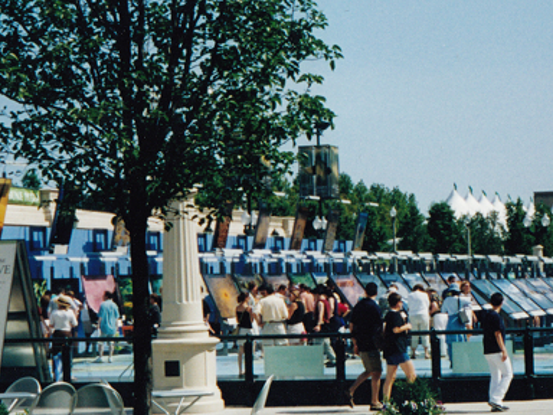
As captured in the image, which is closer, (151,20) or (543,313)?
(151,20)

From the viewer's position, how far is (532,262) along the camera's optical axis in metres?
39.2

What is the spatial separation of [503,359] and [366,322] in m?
2.09

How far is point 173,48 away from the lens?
285 inches

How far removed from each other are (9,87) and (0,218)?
24507 mm

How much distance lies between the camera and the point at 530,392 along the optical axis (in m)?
16.6

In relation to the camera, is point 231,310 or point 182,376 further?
point 231,310

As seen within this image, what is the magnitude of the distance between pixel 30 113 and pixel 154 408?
19.5 ft

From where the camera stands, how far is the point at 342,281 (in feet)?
109

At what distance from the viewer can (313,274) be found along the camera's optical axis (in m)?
34.6

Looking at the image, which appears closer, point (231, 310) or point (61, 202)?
point (61, 202)

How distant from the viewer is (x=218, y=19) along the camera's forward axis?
24.1 ft

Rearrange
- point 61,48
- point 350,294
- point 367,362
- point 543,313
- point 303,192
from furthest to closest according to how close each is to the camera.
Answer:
point 303,192 > point 350,294 > point 543,313 > point 367,362 > point 61,48

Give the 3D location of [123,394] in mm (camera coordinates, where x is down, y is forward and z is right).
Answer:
(3049, 17175, -2503)

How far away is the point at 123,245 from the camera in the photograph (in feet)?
120

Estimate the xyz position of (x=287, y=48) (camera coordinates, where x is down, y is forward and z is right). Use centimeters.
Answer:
(-114, 754, 8)

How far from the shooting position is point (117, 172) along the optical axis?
7.11m

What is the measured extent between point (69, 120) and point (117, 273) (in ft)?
89.0

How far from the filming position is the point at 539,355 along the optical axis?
1664 cm

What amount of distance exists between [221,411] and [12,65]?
393 inches

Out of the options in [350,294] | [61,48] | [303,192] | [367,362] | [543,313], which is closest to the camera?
[61,48]

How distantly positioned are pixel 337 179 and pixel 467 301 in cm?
1975

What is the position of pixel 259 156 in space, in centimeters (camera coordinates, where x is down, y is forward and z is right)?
(-37, 752, -12)
